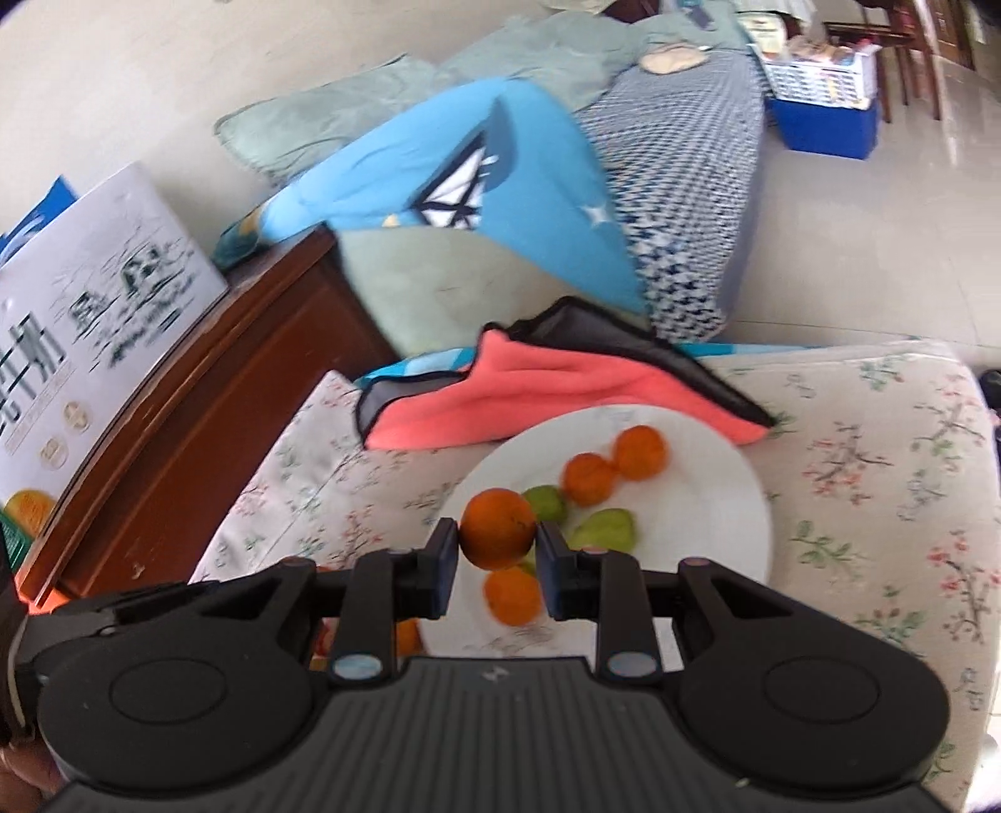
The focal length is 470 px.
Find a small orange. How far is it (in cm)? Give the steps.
Position in the image: (641, 453)
Endpoints: (615, 465), (664, 440)
Size in the image = sqrt((664 - 615)^2 + (465 - 440)^2) = 55 px
Actual size ≈ 3.2 cm
Depth = focal length * actual size / size in the image = 470 * 3.2 / 55 = 27.3 cm
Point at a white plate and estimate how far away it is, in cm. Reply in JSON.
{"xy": [707, 506], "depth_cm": 23.0}
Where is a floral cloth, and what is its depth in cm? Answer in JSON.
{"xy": [877, 467], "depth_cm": 19.6}
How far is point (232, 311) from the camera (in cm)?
38.3
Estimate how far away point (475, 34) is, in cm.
104.1
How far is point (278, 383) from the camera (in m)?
0.447
